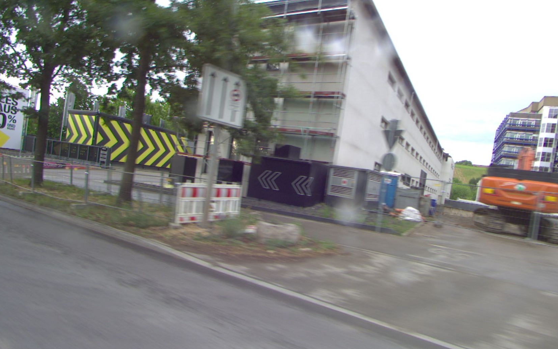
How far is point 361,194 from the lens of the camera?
1599 centimetres

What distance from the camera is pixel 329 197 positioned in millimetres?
16813

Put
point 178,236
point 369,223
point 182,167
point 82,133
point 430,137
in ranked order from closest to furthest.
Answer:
point 178,236, point 369,223, point 182,167, point 82,133, point 430,137

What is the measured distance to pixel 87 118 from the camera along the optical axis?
42.6 meters

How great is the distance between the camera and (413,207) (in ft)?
52.4

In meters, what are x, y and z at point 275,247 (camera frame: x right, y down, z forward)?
(-0.08, 1.54, 7.25)

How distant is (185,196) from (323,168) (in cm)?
980

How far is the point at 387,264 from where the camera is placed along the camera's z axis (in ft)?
22.4

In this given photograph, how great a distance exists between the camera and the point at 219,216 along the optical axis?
9335mm

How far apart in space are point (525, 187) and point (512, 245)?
10.1 ft

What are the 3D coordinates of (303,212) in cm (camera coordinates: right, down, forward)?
(104, 157, 1404)

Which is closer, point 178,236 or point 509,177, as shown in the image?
point 178,236

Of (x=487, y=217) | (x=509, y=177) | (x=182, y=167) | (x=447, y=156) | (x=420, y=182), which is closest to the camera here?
(x=509, y=177)

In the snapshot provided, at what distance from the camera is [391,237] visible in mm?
10175

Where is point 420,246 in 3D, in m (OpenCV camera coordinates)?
(4.05, 1.97, 9.21)

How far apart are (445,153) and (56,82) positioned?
75.1m

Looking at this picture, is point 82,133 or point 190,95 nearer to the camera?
point 190,95

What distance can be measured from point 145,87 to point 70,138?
133 ft

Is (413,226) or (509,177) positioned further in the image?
(509,177)

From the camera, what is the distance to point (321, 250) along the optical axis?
7.50 metres

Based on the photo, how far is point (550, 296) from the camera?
18.2 ft

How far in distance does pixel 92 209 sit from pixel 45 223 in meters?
1.48

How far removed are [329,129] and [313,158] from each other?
1.76 meters
